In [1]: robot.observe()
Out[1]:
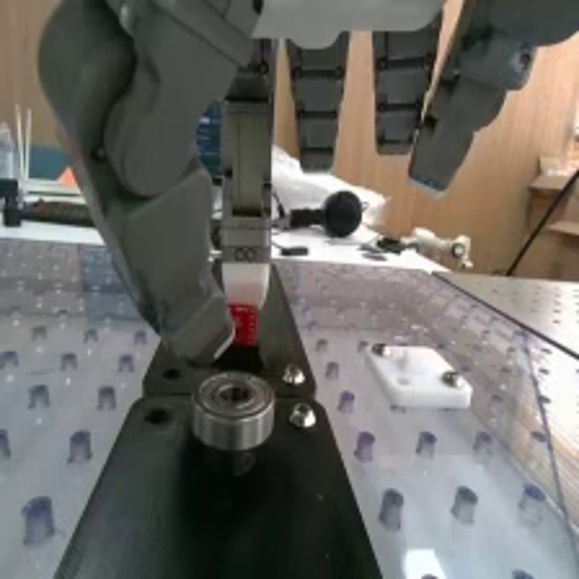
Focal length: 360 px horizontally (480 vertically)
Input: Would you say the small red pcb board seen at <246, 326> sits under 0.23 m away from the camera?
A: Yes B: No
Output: A
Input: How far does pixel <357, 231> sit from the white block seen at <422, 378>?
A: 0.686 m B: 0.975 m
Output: B
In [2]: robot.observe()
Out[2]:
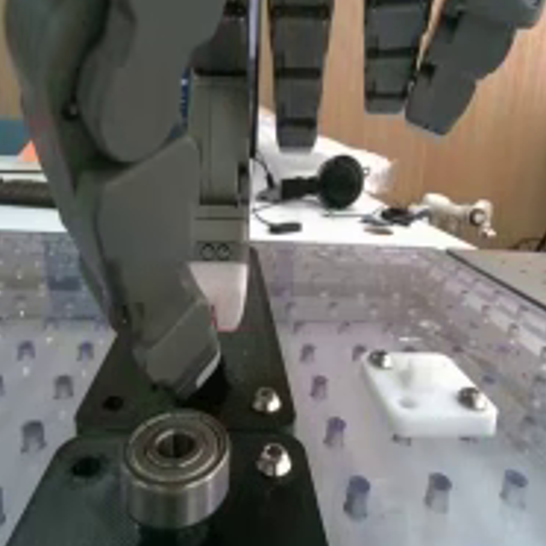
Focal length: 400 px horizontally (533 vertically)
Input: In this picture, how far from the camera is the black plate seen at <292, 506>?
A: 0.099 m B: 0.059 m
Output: A
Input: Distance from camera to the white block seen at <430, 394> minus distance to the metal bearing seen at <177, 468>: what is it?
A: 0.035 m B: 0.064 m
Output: B
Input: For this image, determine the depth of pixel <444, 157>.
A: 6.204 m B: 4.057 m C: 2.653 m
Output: C
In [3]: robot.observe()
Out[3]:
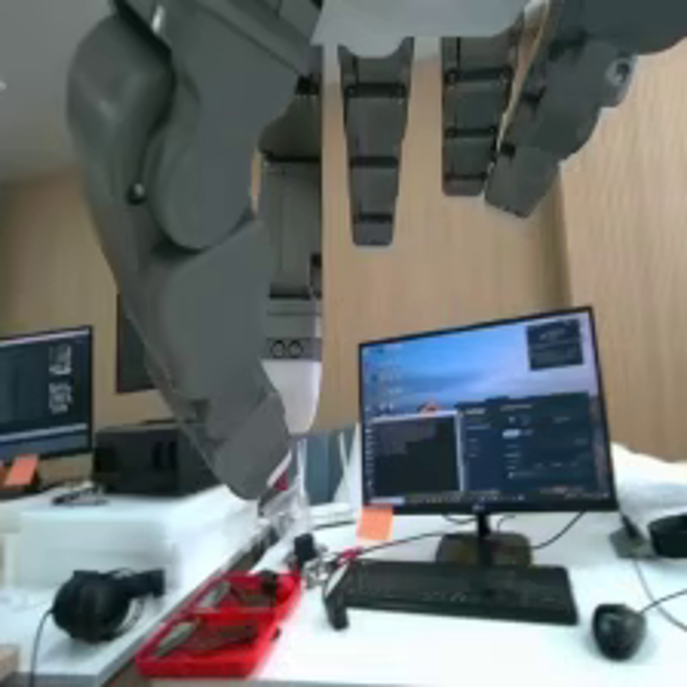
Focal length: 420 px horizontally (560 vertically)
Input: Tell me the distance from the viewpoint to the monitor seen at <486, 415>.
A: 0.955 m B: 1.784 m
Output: A
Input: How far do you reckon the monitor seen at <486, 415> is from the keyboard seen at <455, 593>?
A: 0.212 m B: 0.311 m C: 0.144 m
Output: B
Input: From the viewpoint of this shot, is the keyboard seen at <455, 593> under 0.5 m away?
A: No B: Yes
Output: A
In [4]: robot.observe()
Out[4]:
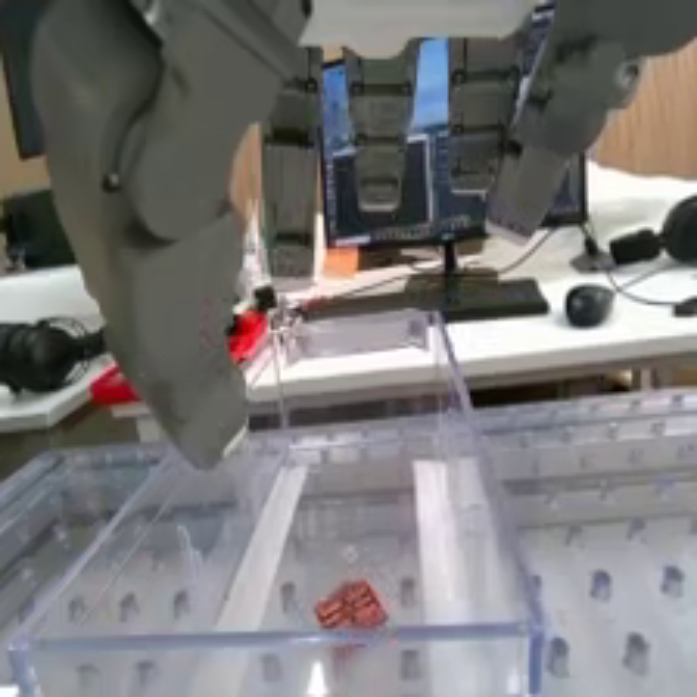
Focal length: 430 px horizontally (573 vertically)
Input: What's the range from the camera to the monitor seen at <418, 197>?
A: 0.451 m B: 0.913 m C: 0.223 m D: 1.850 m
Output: B
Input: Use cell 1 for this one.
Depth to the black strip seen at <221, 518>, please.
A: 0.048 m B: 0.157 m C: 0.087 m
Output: C
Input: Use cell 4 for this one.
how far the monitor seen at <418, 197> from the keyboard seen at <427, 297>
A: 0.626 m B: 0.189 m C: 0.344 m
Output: B
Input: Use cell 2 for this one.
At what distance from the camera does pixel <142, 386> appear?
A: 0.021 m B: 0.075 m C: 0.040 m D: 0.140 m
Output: D
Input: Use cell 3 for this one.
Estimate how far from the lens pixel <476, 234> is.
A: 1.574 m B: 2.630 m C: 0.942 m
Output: B
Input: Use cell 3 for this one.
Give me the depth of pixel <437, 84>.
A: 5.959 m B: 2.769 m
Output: B
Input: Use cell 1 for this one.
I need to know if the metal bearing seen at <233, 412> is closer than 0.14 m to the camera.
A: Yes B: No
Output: A
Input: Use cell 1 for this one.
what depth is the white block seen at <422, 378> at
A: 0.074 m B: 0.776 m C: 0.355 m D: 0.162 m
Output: D
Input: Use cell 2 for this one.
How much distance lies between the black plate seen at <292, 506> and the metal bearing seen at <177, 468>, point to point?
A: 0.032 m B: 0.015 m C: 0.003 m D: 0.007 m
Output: A
